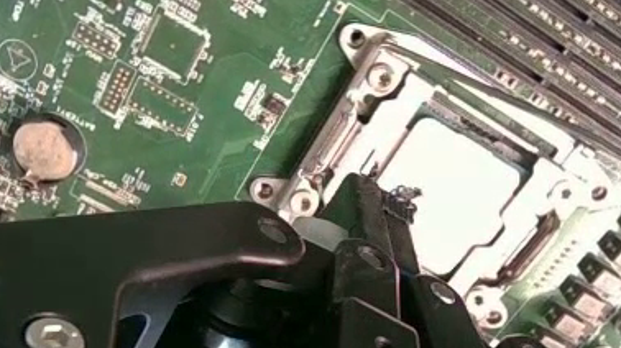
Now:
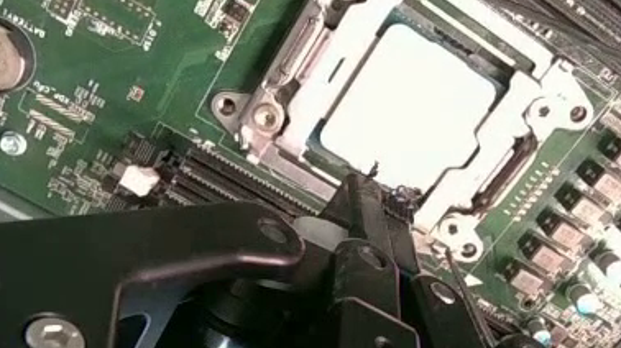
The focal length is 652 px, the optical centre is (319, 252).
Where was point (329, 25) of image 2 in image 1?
[361, 119]
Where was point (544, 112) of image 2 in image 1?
[566, 193]
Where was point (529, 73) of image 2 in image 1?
[551, 158]
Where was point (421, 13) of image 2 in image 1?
[448, 108]
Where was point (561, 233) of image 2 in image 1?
[583, 303]
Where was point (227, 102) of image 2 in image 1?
[264, 186]
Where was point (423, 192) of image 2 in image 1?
[450, 268]
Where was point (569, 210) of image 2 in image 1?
[591, 281]
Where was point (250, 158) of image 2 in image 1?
hidden
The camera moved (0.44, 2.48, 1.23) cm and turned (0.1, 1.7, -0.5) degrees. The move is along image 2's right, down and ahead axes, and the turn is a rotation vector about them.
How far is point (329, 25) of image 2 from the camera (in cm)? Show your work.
Match in image 1: (361, 119)
Lens distortion: small
Corrected for the turn = (361, 119) rotated by (-0.1, -1.7, 0.5) degrees = (343, 121)
Parallax in y = 121 - 25 = 96 px
Pixels from centre = 121 - 252 = -131 px
Depth = (focal length × move down - pixels from centre × move ahead) / parallax = (652 × 2.48 - (-131) × 1.23) / 96 = (1616.96 - (-161.13)) / 96 = 1778.09 / 96 = 18.5 cm
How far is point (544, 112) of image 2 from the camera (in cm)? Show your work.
Match in image 1: (566, 193)
Lens distortion: small
Corrected for the turn = (566, 193) rotated by (-0.1, -1.7, 0.5) degrees = (545, 197)
Parallax in y = 197 - 112 = 85 px
Pixels from centre = 197 - 252 = -55 px
Depth = (focal length × move down - pixels from centre × move ahead) / parallax = (652 × 2.48 - (-55) × 1.23) / 85 = (1616.96 - (-67.65)) / 85 = 1684.61 / 85 = 19.8 cm
